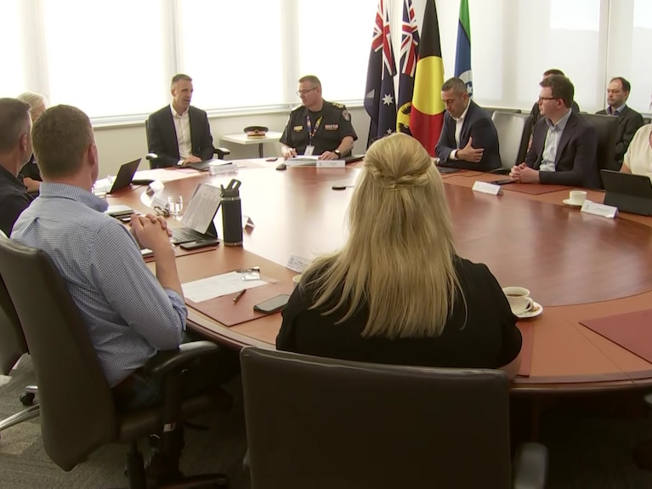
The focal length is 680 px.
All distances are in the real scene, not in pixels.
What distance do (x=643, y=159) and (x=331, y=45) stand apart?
4451 mm

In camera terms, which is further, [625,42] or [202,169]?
[625,42]

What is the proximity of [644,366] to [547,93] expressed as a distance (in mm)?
2666

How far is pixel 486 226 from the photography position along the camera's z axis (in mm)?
2945

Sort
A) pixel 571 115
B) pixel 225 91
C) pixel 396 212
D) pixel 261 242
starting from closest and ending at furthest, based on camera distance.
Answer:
pixel 396 212, pixel 261 242, pixel 571 115, pixel 225 91

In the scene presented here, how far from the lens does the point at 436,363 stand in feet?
4.50

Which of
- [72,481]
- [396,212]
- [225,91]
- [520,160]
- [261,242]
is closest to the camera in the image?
[396,212]

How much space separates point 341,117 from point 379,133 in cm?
174

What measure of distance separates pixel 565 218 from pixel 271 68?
463 centimetres

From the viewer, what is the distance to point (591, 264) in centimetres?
237

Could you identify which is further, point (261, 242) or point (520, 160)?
point (520, 160)

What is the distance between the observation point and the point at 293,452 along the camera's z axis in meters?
1.21

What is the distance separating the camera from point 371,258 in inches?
54.9

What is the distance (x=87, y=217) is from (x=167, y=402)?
0.54 m

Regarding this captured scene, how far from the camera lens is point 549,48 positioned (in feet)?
20.0

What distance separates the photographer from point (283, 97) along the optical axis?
7153 mm

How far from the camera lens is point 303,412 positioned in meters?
1.16

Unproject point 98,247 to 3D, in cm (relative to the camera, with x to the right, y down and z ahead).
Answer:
(-58, 1, 172)

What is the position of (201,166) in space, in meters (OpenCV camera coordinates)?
(-0.85, -0.54, 4.68)

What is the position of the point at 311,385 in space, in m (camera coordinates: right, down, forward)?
(-0.02, 0.23, 1.13)

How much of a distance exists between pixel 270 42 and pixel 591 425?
17.6ft

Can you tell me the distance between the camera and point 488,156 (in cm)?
465
